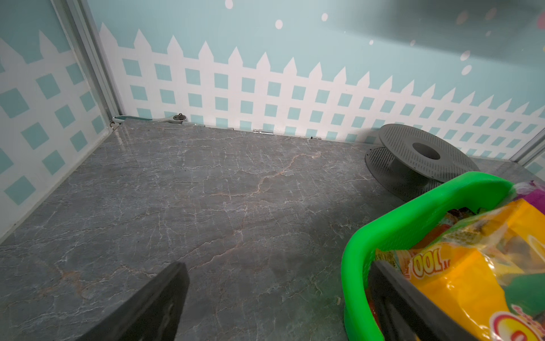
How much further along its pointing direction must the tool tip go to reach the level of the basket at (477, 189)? 0.180 m
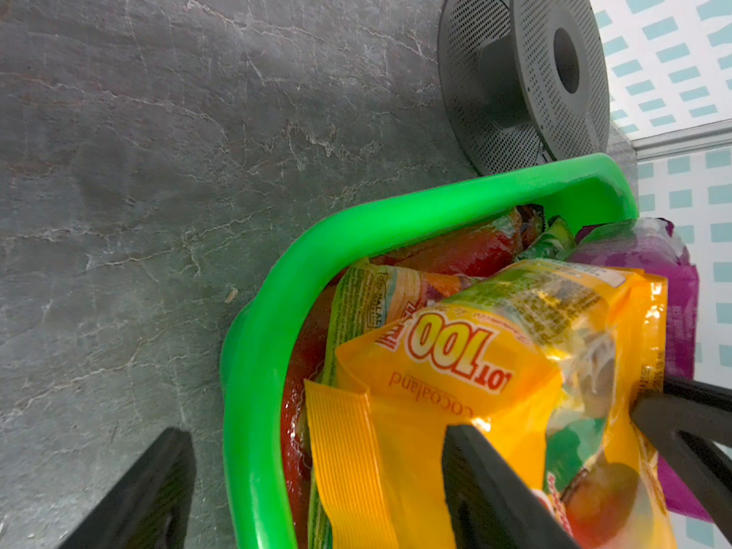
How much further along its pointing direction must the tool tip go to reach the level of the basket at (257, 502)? 0.005 m
